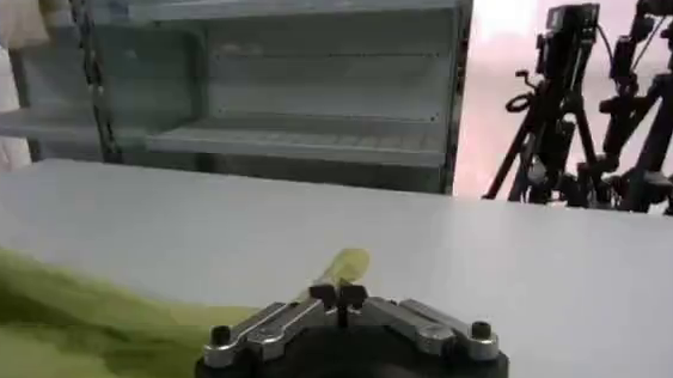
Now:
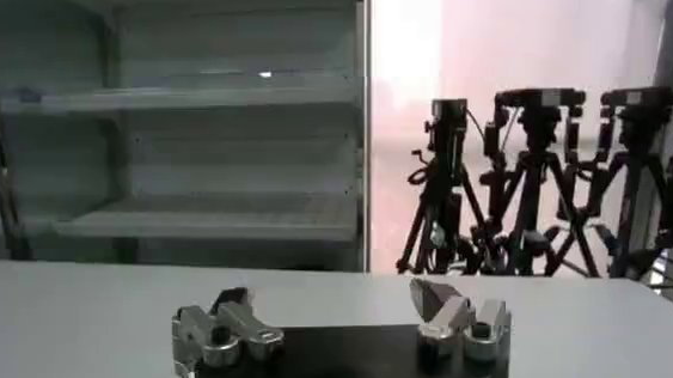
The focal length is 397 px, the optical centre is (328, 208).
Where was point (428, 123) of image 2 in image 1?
[541, 37]
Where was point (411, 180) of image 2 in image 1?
[510, 107]
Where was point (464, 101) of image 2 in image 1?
[596, 6]
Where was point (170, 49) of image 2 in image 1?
out of view
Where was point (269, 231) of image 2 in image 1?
[350, 154]
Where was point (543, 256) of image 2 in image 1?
[664, 202]
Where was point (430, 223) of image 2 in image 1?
[530, 157]
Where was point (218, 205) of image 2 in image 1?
[297, 126]
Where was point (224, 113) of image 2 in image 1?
[306, 26]
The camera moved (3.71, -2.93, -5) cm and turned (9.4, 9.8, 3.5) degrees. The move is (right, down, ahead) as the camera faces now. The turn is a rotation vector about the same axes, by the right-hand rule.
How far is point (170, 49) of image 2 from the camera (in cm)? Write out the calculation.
Same point in image 1: out of view, so can't triangulate
Estimated depth ≈ 140.5 cm
